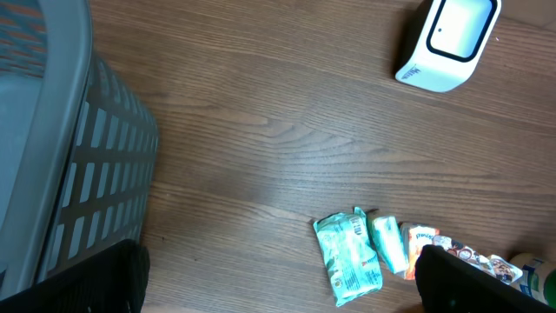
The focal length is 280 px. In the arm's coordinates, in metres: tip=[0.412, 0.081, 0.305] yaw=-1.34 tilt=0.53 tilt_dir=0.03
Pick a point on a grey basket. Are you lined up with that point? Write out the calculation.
Grey basket: at (83, 223)
Spot straight below the gripper: (253, 193)
Gap right in the picture ≈ -0.116 m
Gap up in the picture ≈ -0.006 m
Picture right, in the arm's axes = (cos(yaw), sin(yaw)) = (cos(-1.34), sin(-1.34)) = (0.229, -0.973)
Picture up, in the arm's axes = (-sin(yaw), cos(yaw)) = (0.973, 0.229)
Move = gap right × picture right + gap up × picture up = -0.116 × (0.229, -0.973) + (-0.006) × (0.973, 0.229) = (-0.032, 0.111) m
Target = tip + move = (0.412, 0.081) + (-0.032, 0.111) = (0.380, 0.192) m
Distance to move = √((-0.032)² + 0.111²) = 0.116 m
Lined up (within 0.02 m)? 0.116 ≥ 0.02, so no
